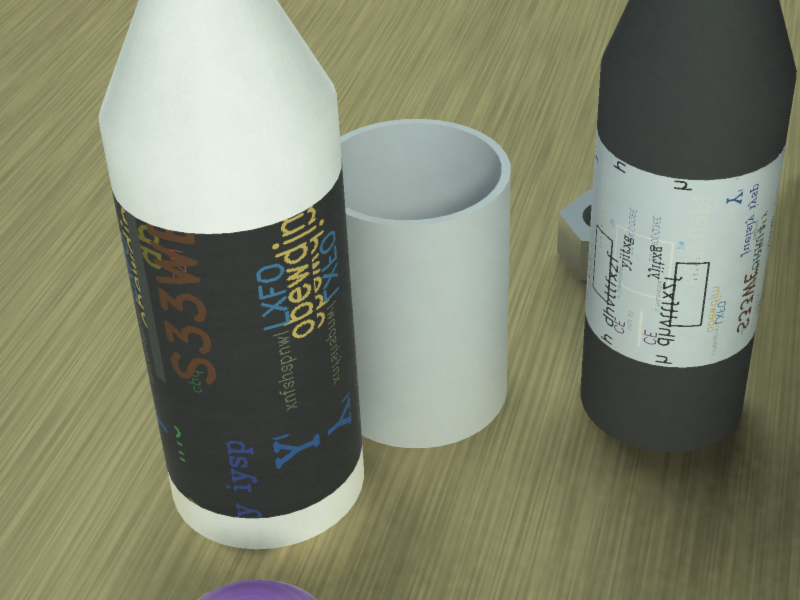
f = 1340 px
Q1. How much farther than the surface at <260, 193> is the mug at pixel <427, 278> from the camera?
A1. 7.3 cm

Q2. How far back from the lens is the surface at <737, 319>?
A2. 45.0 cm

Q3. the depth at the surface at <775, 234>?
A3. 58.4 cm

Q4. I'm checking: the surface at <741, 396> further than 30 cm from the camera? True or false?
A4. True

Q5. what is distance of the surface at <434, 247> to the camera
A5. 43.3 cm

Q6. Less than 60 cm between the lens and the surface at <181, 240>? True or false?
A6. True

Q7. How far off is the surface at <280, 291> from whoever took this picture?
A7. 38.9 cm

